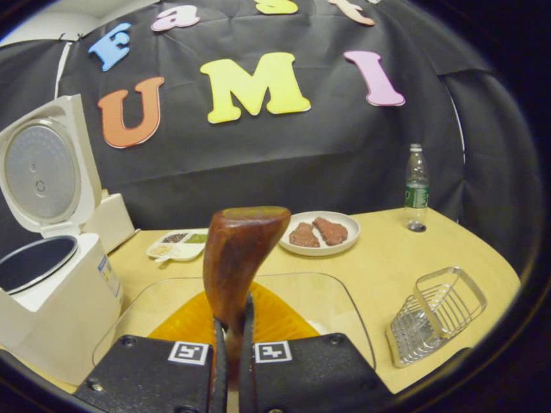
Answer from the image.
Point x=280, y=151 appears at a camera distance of 66.4 centimeters.
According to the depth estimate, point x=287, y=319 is 9.5 centimeters from the camera.
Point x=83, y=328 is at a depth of 12.2 centimeters.
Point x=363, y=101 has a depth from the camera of 62.0 centimeters.
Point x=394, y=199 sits 73.6 centimeters from the camera.
